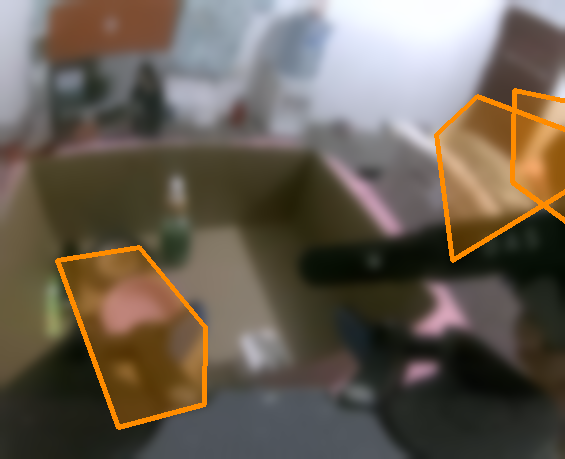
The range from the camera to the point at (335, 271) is 11.7 cm.
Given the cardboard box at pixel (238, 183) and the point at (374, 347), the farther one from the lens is the cardboard box at pixel (238, 183).
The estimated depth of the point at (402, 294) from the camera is 21.5 cm.
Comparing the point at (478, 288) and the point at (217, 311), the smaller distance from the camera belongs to the point at (217, 311).
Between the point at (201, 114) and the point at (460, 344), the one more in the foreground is the point at (460, 344).
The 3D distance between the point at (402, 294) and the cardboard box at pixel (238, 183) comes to 19.3 cm.
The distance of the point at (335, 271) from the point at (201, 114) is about 162.4 cm.
